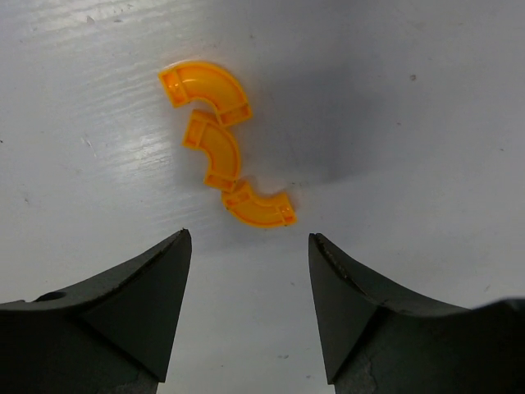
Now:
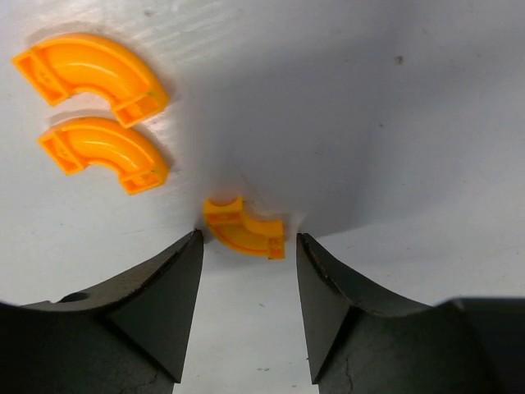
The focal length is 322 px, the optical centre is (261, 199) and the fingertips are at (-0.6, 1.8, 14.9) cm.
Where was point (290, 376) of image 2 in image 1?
[305, 365]
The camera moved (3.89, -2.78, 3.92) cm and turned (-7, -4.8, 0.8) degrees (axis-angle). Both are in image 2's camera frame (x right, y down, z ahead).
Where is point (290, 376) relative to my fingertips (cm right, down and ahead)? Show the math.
Match in image 1: (305, 365)
Lens distortion: small
With the camera's turn undone = (305, 365) rotated by (7, 4.8, -0.8) degrees = (332, 319)
Disparity in y = 319 - 376 = -57 px
Pixels from centre = 319 - 199 = 120 px
Depth = (focal length · move down - pixels from centre · move ahead) / disparity = (322 · (-2.78) - 120 · 3.92) / (-57) = (-895.16 - 470.4) / (-57) = -1365.56 / (-57) = 24.0 cm
Right of the camera ≈ 2.2 cm
Down from the camera ≈ 13.4 cm
From the fingertips = (right, down, depth) - fingertips = (2.2, 13.4, 24.0) - (-0.6, 1.8, 14.9) = (2.8, 11.6, 9.1) cm
Between the fingers? no
